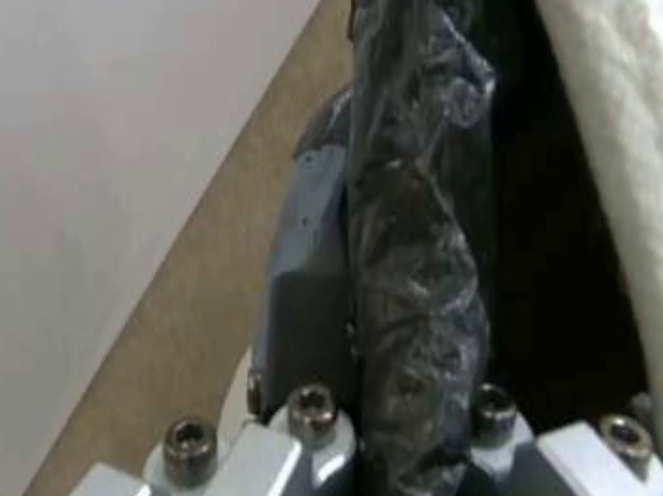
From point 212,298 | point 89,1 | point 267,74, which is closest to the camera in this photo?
point 89,1

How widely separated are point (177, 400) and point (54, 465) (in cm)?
11.1

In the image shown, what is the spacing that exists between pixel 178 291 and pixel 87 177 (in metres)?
0.199

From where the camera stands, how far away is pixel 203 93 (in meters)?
0.576

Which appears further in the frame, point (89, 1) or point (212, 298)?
point (212, 298)

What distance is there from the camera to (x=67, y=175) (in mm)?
399

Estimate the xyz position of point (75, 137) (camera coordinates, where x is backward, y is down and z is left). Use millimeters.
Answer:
(-394, -54, 167)

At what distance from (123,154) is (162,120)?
5.5cm

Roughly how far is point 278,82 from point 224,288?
238 mm

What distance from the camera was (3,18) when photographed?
0.299m

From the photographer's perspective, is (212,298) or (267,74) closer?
(212,298)

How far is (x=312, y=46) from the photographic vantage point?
80.6 cm

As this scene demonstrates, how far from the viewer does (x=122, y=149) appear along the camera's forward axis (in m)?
0.458

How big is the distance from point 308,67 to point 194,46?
28.1 centimetres

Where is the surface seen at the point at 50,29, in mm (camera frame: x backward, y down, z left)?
(-336, -91, 156)

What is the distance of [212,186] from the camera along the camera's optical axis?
0.673 metres

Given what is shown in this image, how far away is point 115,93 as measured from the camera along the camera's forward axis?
0.423m

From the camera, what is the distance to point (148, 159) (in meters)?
0.505

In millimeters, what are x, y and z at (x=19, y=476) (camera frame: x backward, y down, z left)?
(-467, 134, 244)

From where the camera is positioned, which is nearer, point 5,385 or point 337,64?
point 5,385

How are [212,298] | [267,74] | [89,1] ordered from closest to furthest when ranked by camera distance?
1. [89,1]
2. [212,298]
3. [267,74]

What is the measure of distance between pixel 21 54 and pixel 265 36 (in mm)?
390

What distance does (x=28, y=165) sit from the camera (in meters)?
0.356
